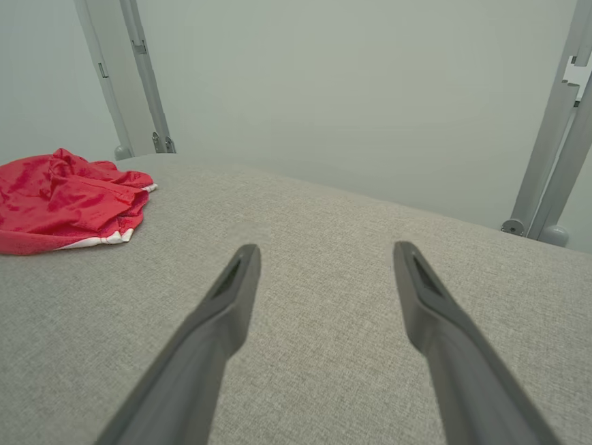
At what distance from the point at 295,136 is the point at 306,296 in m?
0.589

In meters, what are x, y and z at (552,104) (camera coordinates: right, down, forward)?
(0.384, -0.177, 0.474)

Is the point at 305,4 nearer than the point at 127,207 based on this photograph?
No

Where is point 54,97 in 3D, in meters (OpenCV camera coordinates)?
(-0.578, -0.299, 0.819)

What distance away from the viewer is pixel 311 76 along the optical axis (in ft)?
2.255

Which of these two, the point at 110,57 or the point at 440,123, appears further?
the point at 110,57

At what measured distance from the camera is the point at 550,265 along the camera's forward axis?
28.0cm

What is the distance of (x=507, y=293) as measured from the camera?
0.245m

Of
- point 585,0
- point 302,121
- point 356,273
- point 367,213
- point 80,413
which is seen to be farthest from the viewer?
point 302,121

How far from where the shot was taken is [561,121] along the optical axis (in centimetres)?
47.8

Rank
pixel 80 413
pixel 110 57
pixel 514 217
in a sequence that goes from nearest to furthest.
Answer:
1. pixel 80 413
2. pixel 514 217
3. pixel 110 57

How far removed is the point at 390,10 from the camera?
547 millimetres

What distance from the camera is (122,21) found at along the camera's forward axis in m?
0.913

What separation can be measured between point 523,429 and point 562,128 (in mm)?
591

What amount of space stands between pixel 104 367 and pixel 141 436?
19.7cm

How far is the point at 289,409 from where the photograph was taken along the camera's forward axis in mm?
183

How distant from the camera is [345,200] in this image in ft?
1.321

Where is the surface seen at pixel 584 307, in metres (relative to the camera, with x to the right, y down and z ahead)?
(0.213, 0.063, 0.231)

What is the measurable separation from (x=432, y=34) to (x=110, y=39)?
816 millimetres

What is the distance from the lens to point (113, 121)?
952 millimetres

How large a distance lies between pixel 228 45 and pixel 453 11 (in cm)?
49.0

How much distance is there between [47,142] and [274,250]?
0.818 m

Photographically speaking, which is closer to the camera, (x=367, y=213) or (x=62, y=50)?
(x=367, y=213)
